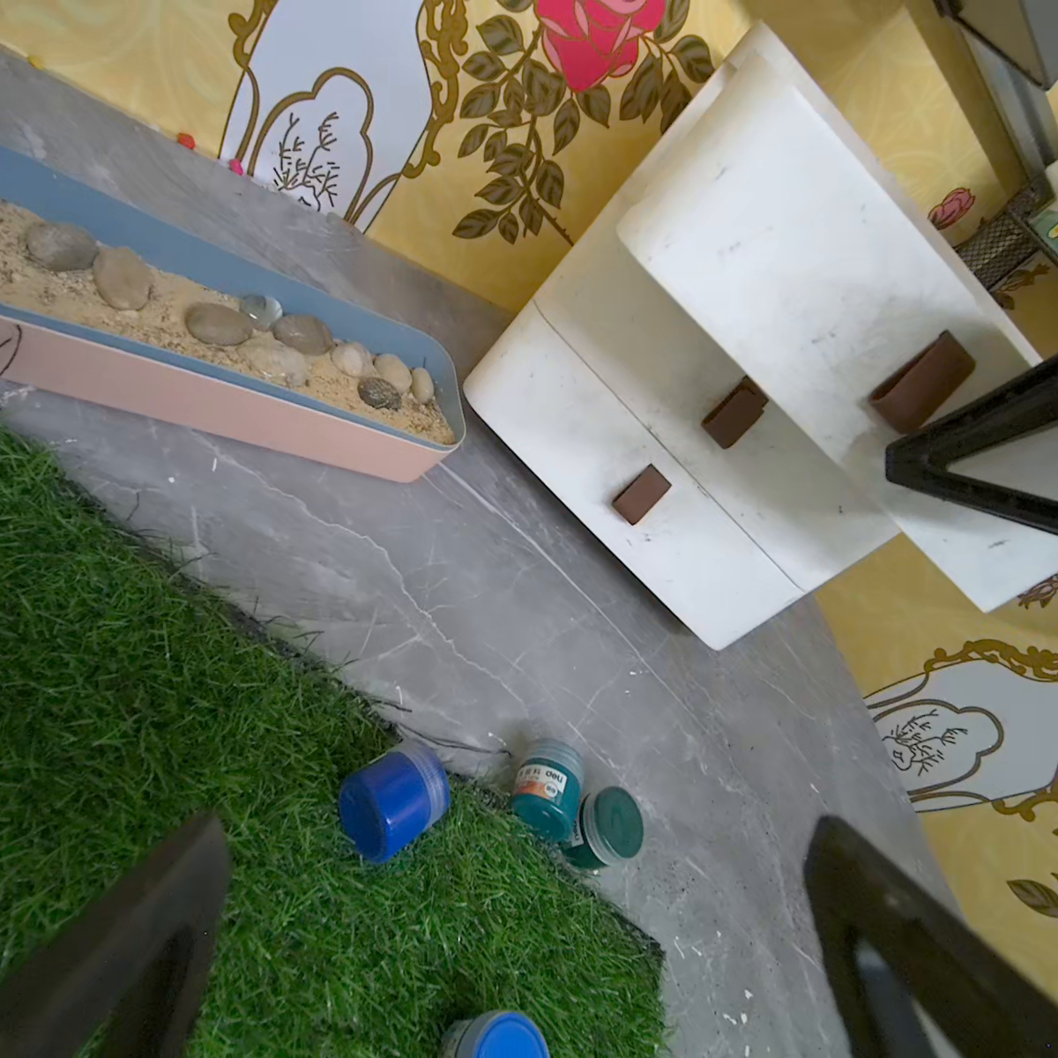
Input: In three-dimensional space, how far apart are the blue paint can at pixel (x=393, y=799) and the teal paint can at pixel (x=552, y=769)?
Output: Best guess: 0.095 m.
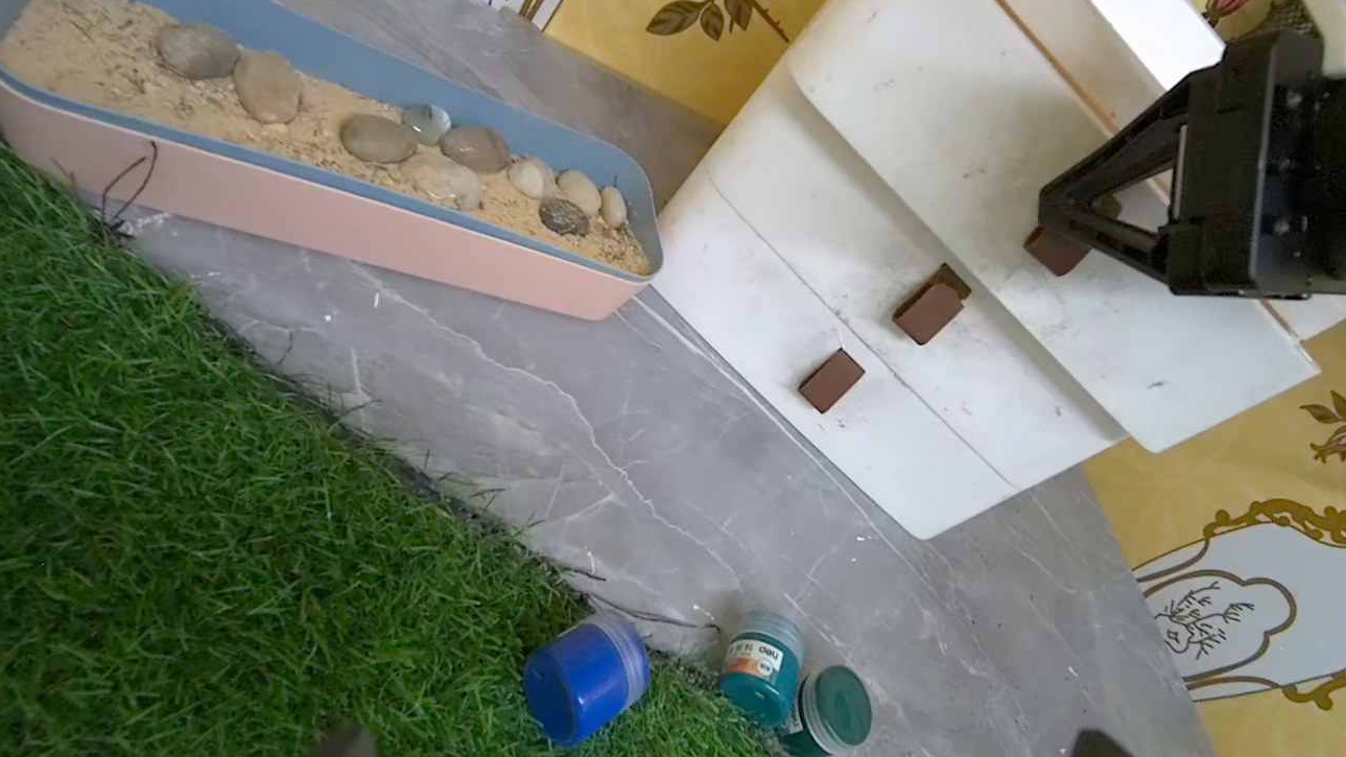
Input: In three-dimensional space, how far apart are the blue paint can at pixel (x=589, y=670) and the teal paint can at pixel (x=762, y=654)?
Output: Best guess: 0.091 m.
